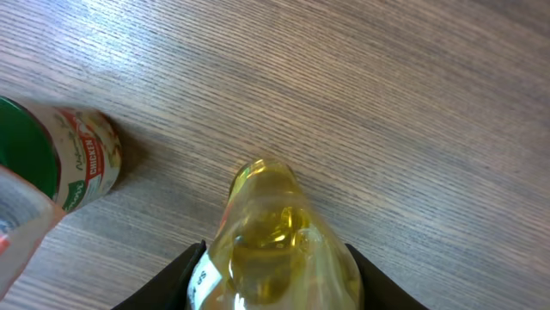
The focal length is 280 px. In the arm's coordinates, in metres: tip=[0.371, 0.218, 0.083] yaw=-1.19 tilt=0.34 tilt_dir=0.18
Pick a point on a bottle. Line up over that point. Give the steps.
Bottle: at (278, 263)
Spot straight below the gripper: (263, 193)
Gap right in the image ≈ 0.000 m
Gap up in the image ≈ 0.012 m (measured parallel to the ground, though from here the point appears below the landing spot)
Image right, in the arm's axes = (cos(yaw), sin(yaw)) = (cos(-1.19), sin(-1.19)) = (0.372, -0.928)
Image up, in the arm's axes = (-sin(yaw), cos(yaw)) = (0.928, 0.372)
Move = gap right × image right + gap up × image up = 0.000 × (0.372, -0.928) + 0.012 × (0.928, 0.372) = (0.011, 0.004) m
Target = tip + move = (0.371, 0.218) + (0.011, 0.004) = (0.382, 0.222) m
Length of the move = √(0.011² + 0.004²) = 0.012 m
Lined up already (within 0.02 m)? 0.012 < 0.02, so yes
